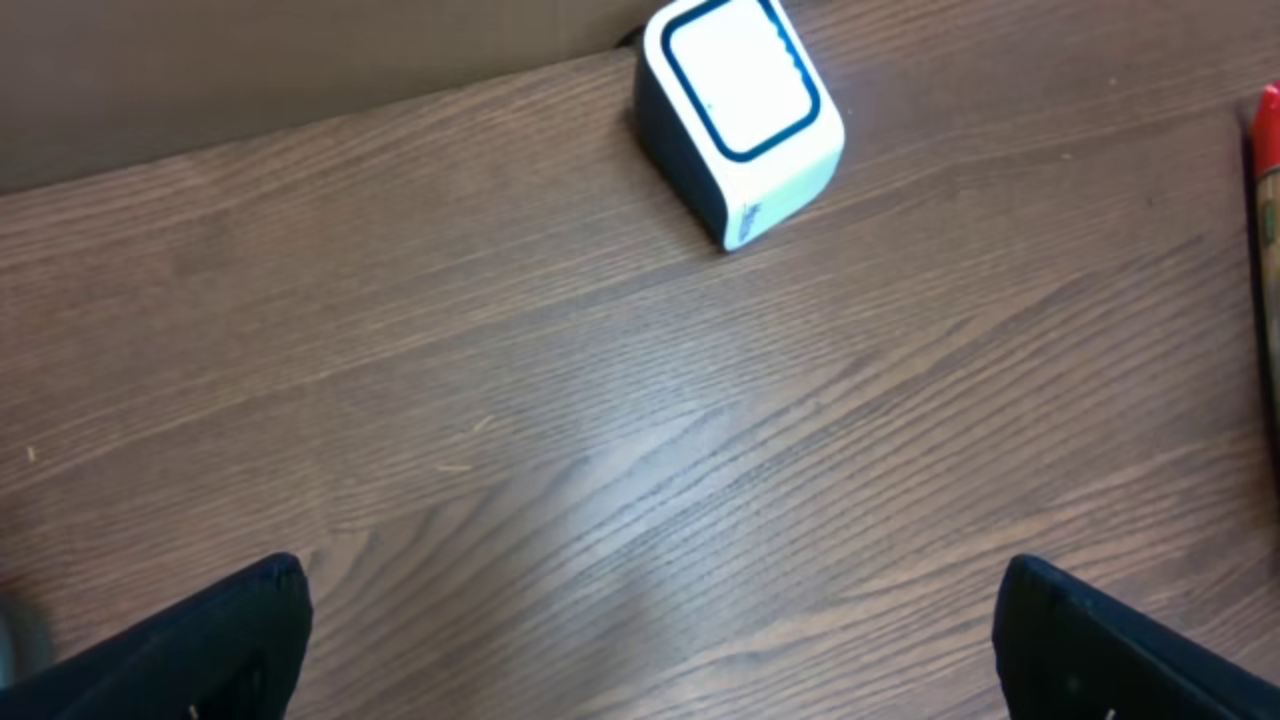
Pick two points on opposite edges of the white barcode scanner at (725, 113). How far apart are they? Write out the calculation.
Actual size: about 10.4 cm
Edges: (653, 155), (811, 65)
Apparent size = sqrt((811 - 653)^2 + (155 - 65)^2) = 182 px
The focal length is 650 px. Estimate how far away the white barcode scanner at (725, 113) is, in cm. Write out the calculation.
Depth = focal length * actual size / apparent size = 650 * 10.4 / 182 = 37.1 cm
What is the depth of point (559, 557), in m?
0.35
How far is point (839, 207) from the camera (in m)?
0.43
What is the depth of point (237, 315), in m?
0.37
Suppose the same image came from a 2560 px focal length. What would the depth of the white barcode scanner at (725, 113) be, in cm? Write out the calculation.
Depth = focal length * actual size / apparent size = 2560 * 10.4 / 182 = 146.3 cm
